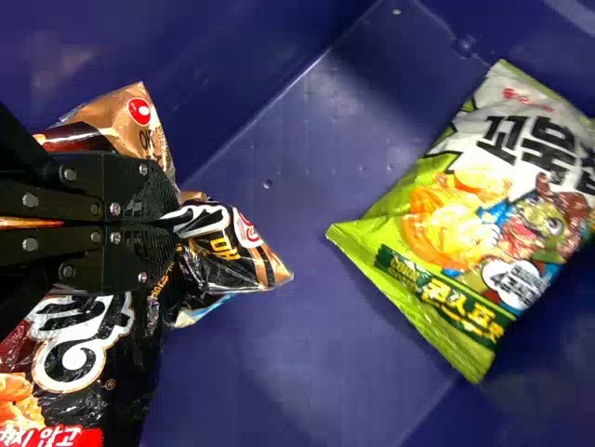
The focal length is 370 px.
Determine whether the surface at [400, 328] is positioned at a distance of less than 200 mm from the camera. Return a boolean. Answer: false
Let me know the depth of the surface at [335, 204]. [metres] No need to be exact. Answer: approx. 0.29 m
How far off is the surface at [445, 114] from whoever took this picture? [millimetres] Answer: approx. 298 mm
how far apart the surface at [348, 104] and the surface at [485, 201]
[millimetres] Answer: approx. 132 mm
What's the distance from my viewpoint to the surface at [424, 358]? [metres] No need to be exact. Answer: approx. 0.28 m
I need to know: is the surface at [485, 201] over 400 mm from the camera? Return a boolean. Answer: false
